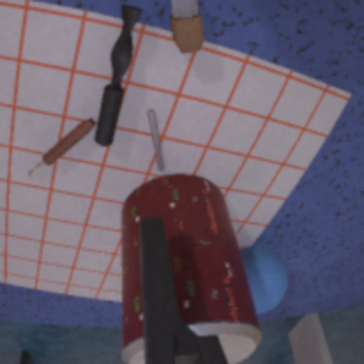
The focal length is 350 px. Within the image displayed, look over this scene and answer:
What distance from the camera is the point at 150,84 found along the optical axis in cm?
18.3

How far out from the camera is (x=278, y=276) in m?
0.257

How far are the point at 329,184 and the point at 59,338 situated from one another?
1947 millimetres

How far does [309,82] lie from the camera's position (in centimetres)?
19.7

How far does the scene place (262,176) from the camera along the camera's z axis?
0.792ft

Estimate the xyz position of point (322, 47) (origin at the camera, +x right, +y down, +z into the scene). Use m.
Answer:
(0.084, -0.075, 0.183)

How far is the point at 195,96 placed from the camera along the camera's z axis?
0.192m

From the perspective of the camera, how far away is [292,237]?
0.299m

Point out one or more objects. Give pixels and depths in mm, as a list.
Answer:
- plug [64,145]: 192 mm
- can [195,267]: 171 mm
- ball [265,276]: 254 mm

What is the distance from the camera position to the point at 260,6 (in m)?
0.163

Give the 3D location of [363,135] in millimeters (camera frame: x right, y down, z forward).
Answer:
(134, -30, 233)

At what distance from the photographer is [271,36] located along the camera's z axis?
6.89 inches
